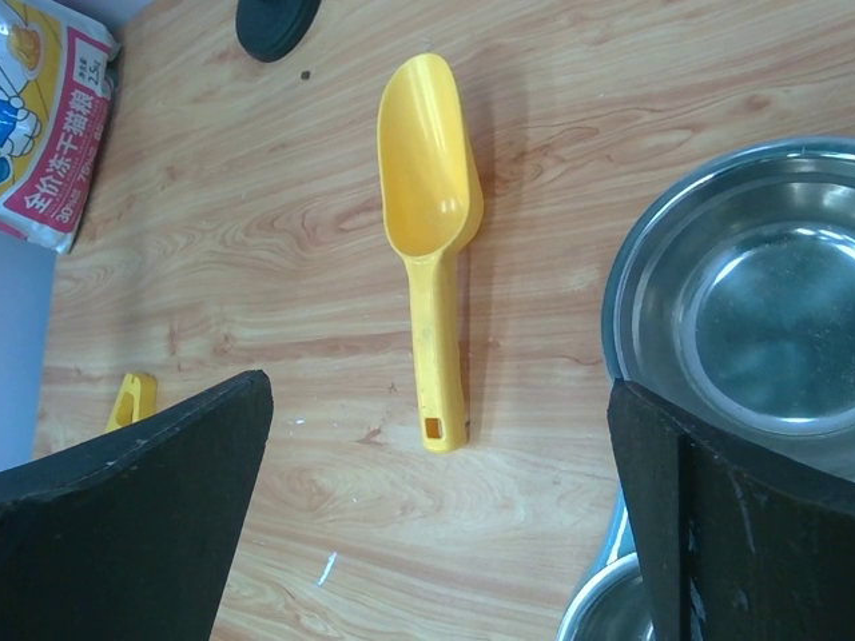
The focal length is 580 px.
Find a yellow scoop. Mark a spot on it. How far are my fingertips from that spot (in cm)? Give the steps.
Where the fingertips would meet: at (437, 386), depth: about 14.9 cm
Yellow scoop: at (429, 174), depth: about 34.7 cm
Forward = object depth - fingertip depth = 34.7 - 14.9 = 19.8 cm
Right of the fingertips: about -1.3 cm
Down from the fingertips: about -10.4 cm
Straight-line distance = sqrt(forward^2 + right^2 + down^2) = sqrt(19.8^2 + (-1.3)^2 + (-10.4)^2) = 22.4 cm
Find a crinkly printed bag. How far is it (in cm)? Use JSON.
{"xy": [4, 59], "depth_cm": 59.4}
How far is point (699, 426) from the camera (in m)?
0.104
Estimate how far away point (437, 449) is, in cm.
32.6
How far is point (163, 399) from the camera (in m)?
0.548
